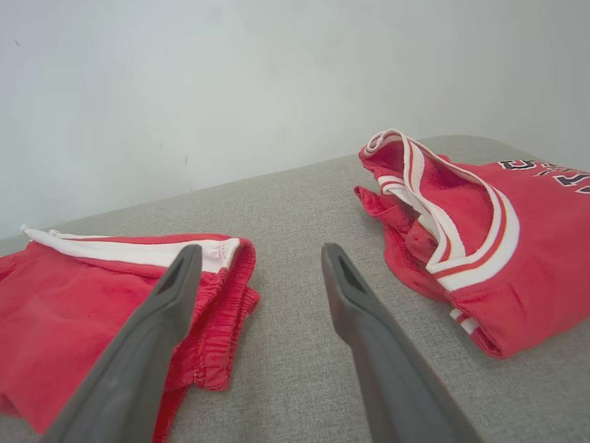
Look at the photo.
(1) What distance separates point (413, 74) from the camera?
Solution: 50.0 cm
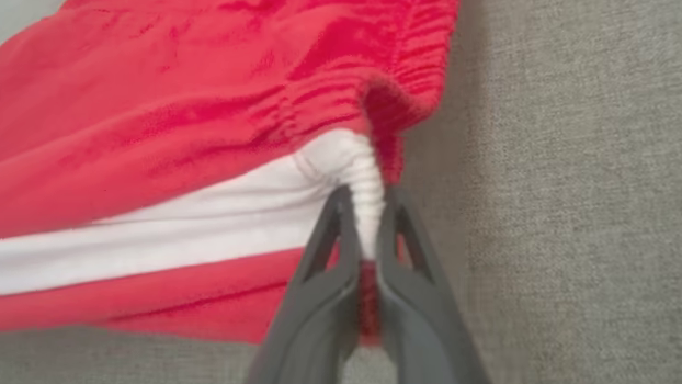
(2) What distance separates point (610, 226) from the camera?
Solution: 10.7 cm
